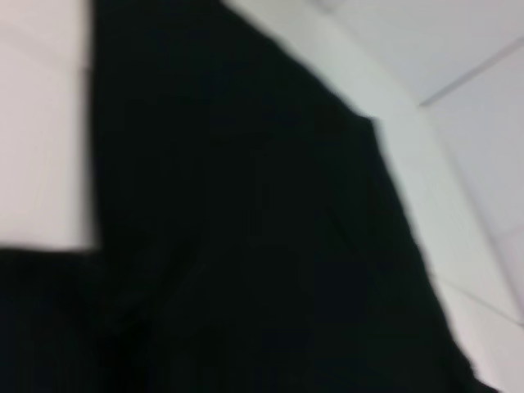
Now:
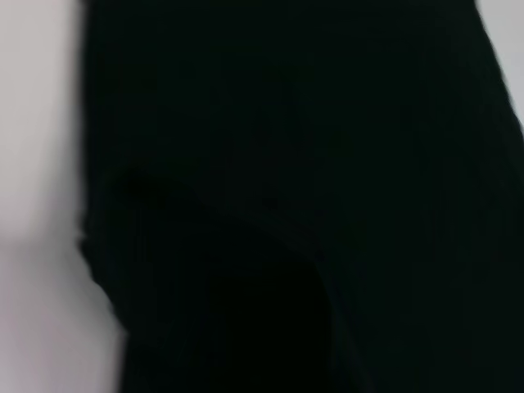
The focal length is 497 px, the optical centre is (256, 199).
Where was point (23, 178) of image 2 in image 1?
[61, 209]
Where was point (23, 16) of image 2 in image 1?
[74, 86]
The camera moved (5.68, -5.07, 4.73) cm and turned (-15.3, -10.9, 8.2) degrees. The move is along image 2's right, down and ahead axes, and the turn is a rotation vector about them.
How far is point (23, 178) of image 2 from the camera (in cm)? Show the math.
Same point in image 1: (61, 209)
Lens distortion: small
Corrected for the turn = (61, 209) rotated by (15.3, 10.9, -8.2) degrees = (155, 98)
Parallax in x = 155 − 23 = 132 px
Pixels from centre = 155 − 256 = -101 px
Depth = (focal length × move right − pixels from centre × move ahead) ÷ parallax = (497 × 5.68 − (-101) × 4.73) ÷ 132 = (2822.96 − (-477.73)) ÷ 132 = 3300.69 ÷ 132 = 25.0 cm
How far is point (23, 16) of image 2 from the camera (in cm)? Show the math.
Same point in image 1: (74, 86)
Lens distortion: small
Corrected for the turn = (74, 86) rotated by (15.3, 10.9, -8.2) degrees = (140, -33)
Parallax in x = 140 − 23 = 117 px
Pixels from centre = 140 − 256 = -116 px
Depth = (focal length × move right − pixels from centre × move ahead) ÷ parallax = (497 × 5.68 − (-116) × 4.73) ÷ 117 = (2822.96 − (-548.68)) ÷ 117 = 3371.64 ÷ 117 = 28.8 cm
